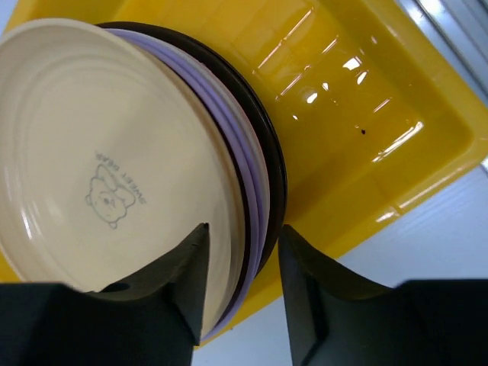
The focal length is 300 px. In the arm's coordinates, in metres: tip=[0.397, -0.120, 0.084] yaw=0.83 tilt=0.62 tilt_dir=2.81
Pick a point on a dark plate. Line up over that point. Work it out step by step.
Dark plate: pixel (267, 137)
Going straight down, the gripper lands at: (243, 230)
Offset right in the image ≈ 0.001 m
Offset up in the image ≈ 0.040 m
Image right, in the arm's axes = (cos(yaw), sin(yaw)) = (cos(0.83), sin(0.83)) = (0.675, 0.738)
Image up, in the arm's axes = (-sin(yaw), cos(yaw)) = (-0.738, 0.675)
Move = offset right * image right + offset up * image up = 0.001 * (0.675, 0.738) + 0.040 * (-0.738, 0.675) = (-0.029, 0.028) m
New position = tip + move = (0.397, -0.120) + (-0.029, 0.028) = (0.368, -0.092) m
Length of the move = sqrt((-0.029)^2 + 0.028^2) = 0.040 m
Already lined up (within 0.02 m)? 0.040 >= 0.02, so no
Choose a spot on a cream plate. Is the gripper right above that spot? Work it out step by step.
Cream plate: pixel (107, 152)
Going straight down, the gripper lands at: (243, 230)
Offset right in the image ≈ -0.086 m
Offset up in the image ≈ 0.034 m
Image right, in the arm's axes = (cos(yaw), sin(yaw)) = (cos(0.83), sin(0.83)) = (0.675, 0.738)
Image up, in the arm's axes = (-sin(yaw), cos(yaw)) = (-0.738, 0.675)
Move = offset right * image right + offset up * image up = -0.086 * (0.675, 0.738) + 0.034 * (-0.738, 0.675) = (-0.083, -0.041) m
New position = tip + move = (0.397, -0.120) + (-0.083, -0.041) = (0.314, -0.161) m
Length of the move = sqrt((-0.083)^2 + (-0.041)^2) = 0.093 m
Lined up (within 0.02 m)? 0.093 >= 0.02, so no
